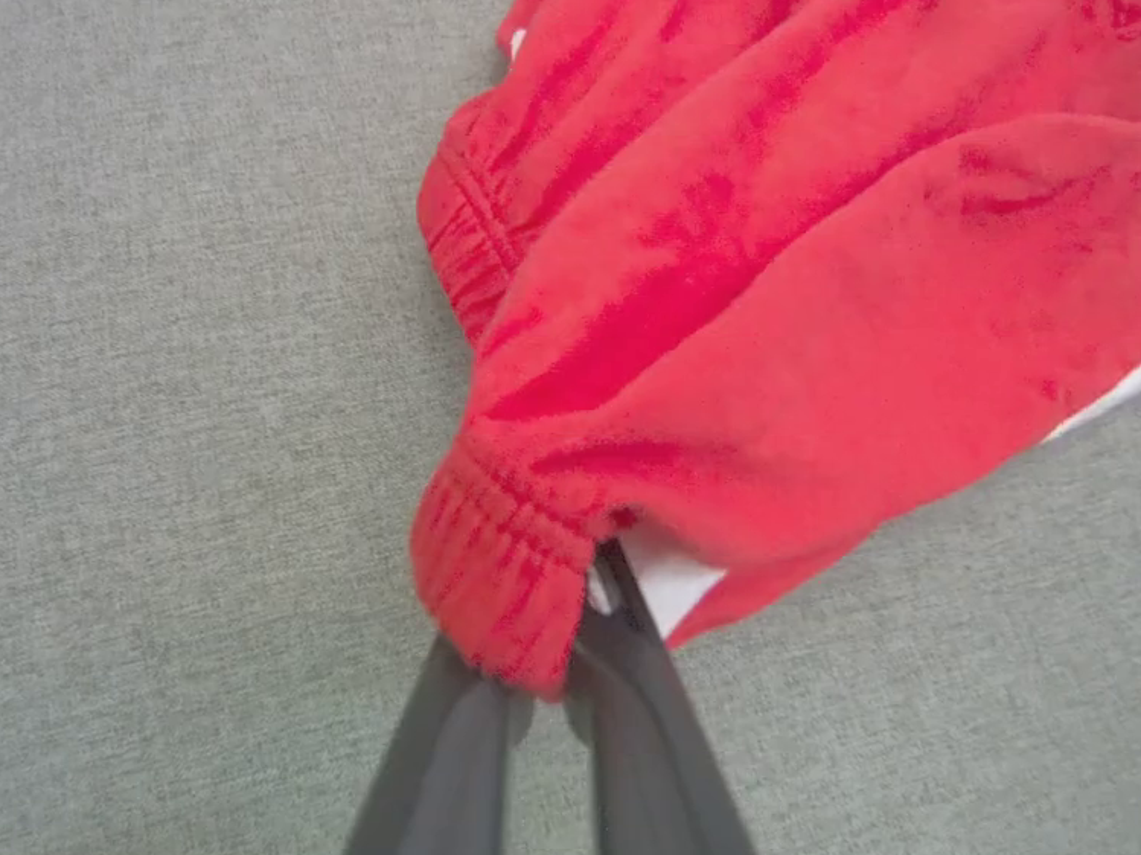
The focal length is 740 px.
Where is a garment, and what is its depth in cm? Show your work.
Position in the image: (922, 233)
Edge pixels: (734, 57), (928, 499)
Apparent size = √((928 - 734)² + (499 - 57)²) = 483 px
Actual size ≈ 11.1 cm
Depth = focal length · actual size / apparent size = 740 · 11.1 / 483 = 17.0 cm
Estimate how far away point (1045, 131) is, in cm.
17.3
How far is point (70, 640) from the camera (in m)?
0.159
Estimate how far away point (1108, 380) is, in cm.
17.5
